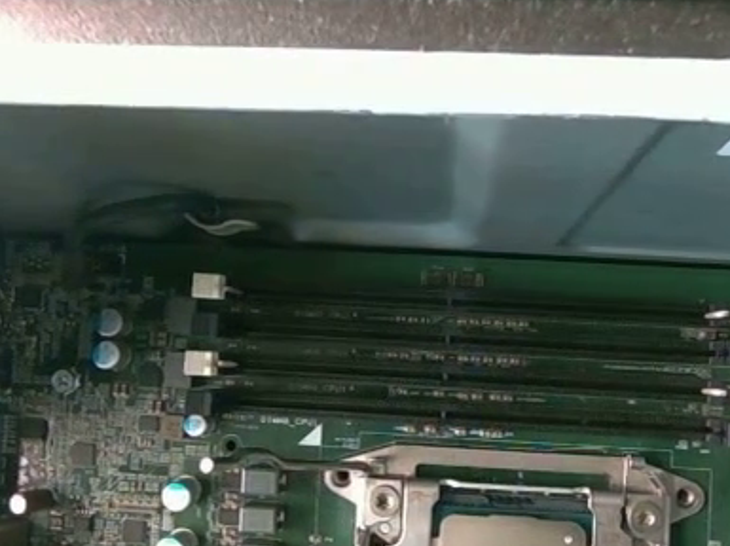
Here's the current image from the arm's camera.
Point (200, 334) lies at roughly 196 millimetres from the camera.
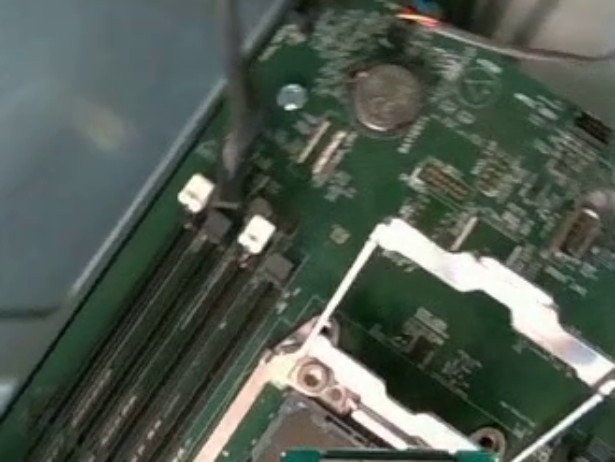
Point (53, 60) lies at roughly 131 millimetres from the camera.
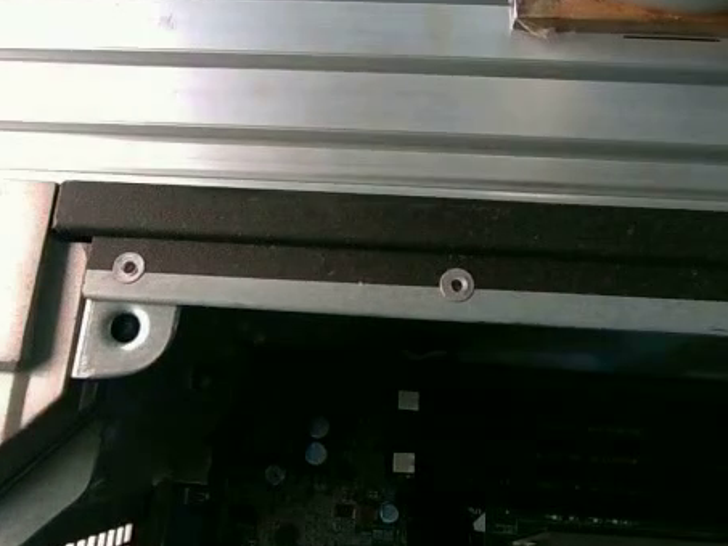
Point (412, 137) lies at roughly 288 millimetres from the camera.
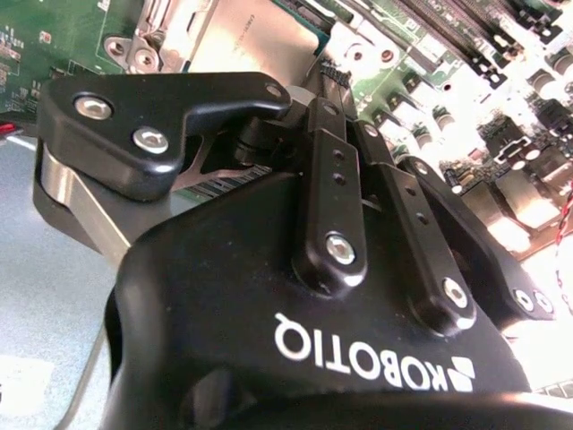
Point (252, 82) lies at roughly 103 millimetres from the camera.
